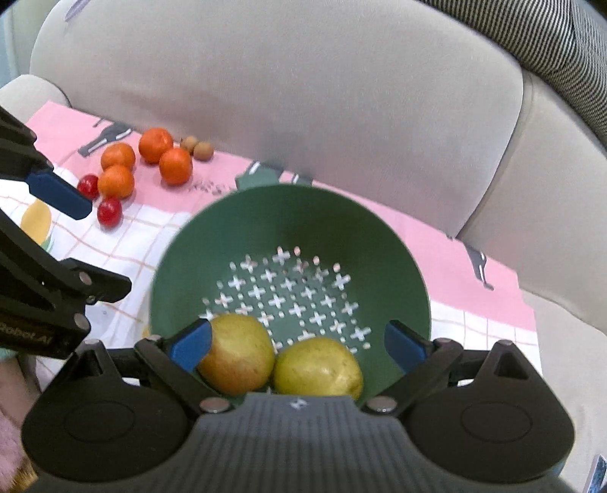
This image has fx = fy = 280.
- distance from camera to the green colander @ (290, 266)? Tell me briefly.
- The distance between the lens and the green colander @ (290, 266) is 27 cm.
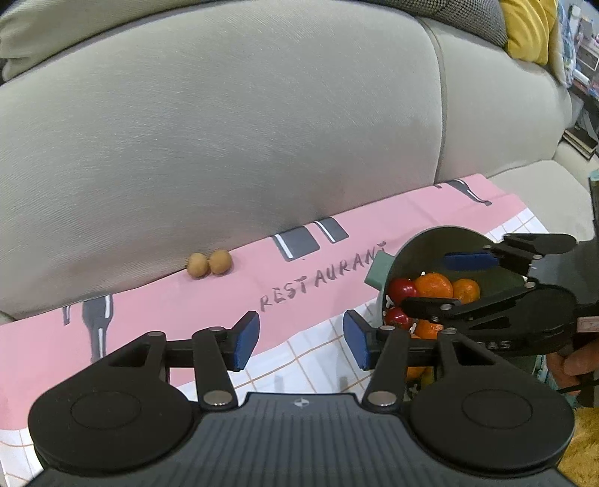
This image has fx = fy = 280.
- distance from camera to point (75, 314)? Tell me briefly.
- The distance between the lens and point (75, 314) is 25 cm.
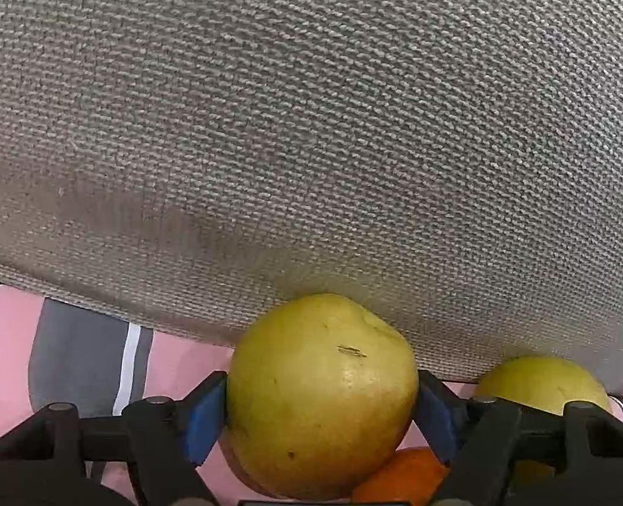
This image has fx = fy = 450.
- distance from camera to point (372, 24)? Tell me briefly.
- The distance between the lens and point (372, 24) is 9 cm.
